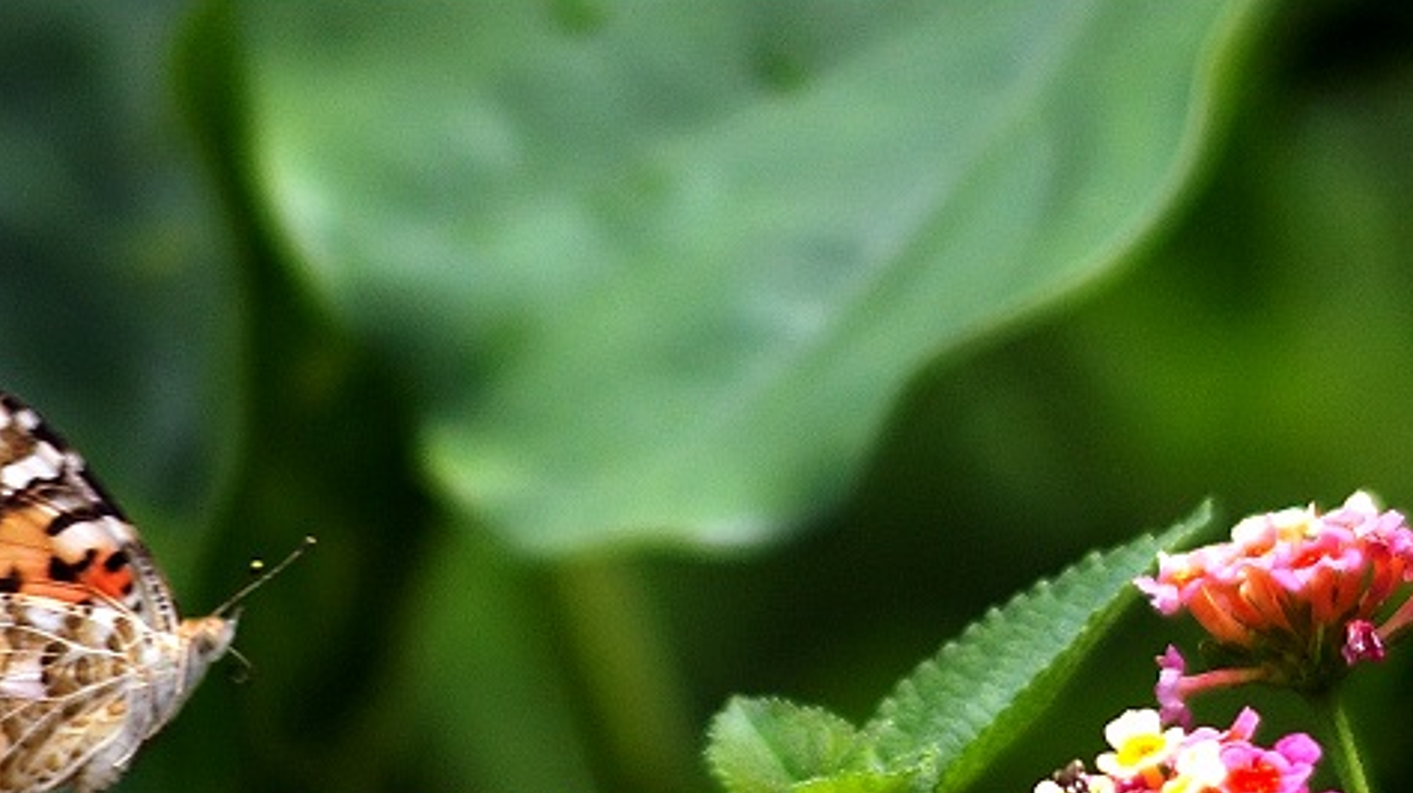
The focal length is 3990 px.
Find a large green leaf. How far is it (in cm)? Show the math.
Position in the image: (713, 210)
Opposite edges: (311, 263), (1205, 129)
Apparent size = sqrt((1205 - 311)^2 + (263 - 129)^2) = 904 px
Real size: about 11.6 cm
Depth = focal length * real size / apparent size = 3990 * 11.6 / 904 = 51.2 cm
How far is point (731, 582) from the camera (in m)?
0.65
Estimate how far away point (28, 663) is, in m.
0.43
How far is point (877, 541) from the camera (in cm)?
61.8
